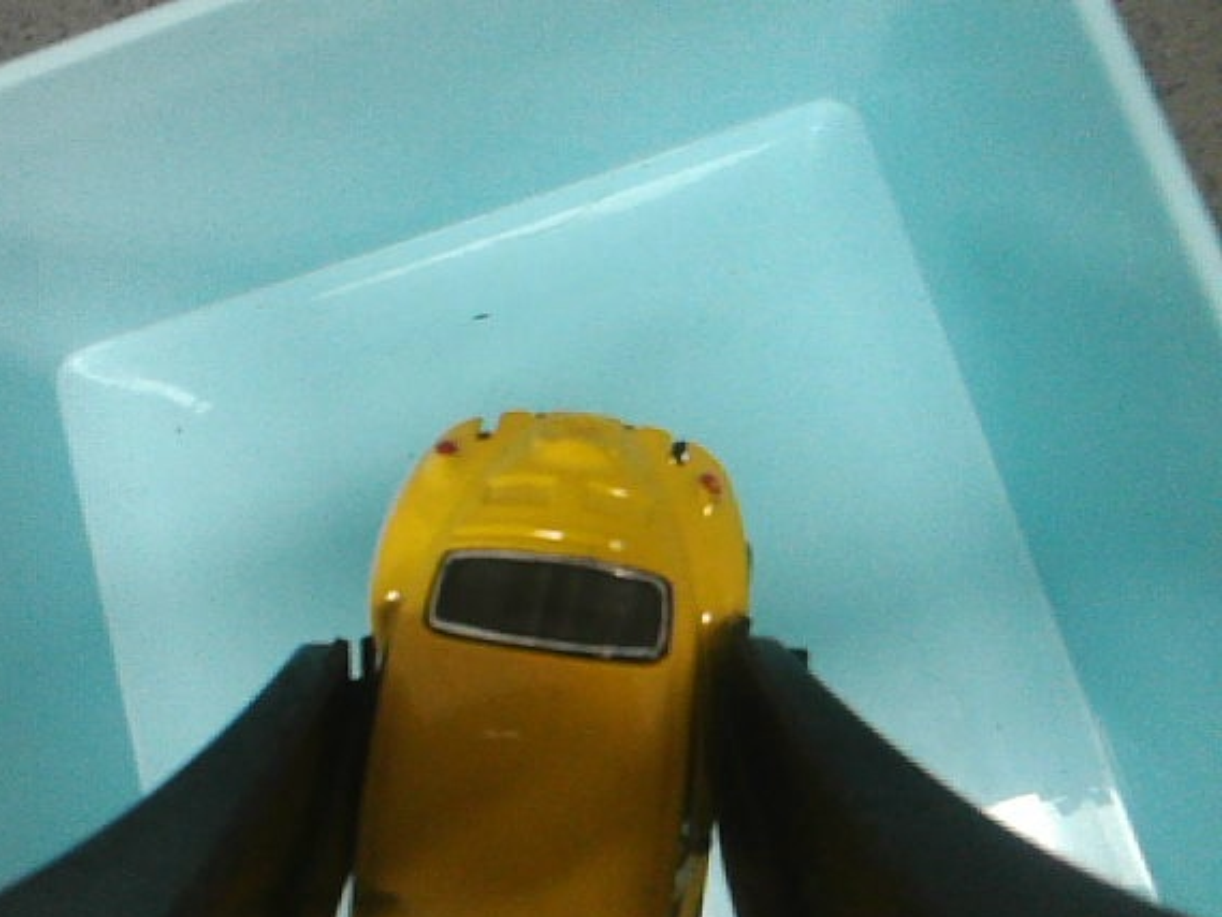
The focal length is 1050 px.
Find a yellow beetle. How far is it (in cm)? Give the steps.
Pixel: (561, 574)
Endpoints: (378, 714), (699, 746)
Size in pixels = sqrt((699 - 378)^2 + (746 - 714)^2) = 323 px
Real size: about 3.4 cm
Depth = focal length * real size / size in pixels = 1050 * 3.4 / 323 = 11.1 cm
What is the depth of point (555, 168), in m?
0.26
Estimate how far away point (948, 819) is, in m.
0.08
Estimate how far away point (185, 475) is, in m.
0.28
